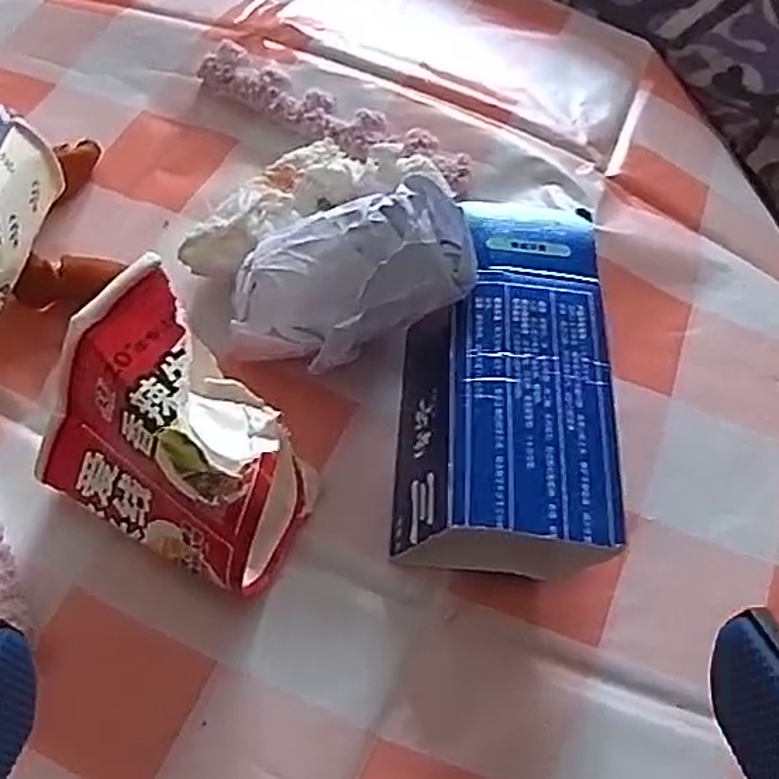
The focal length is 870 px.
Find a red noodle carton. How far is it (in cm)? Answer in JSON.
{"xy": [152, 440], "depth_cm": 25.4}
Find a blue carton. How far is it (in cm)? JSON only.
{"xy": [505, 389], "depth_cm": 28.8}
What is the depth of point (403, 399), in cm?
32.5
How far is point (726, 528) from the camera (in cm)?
30.7
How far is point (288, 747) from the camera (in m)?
0.253
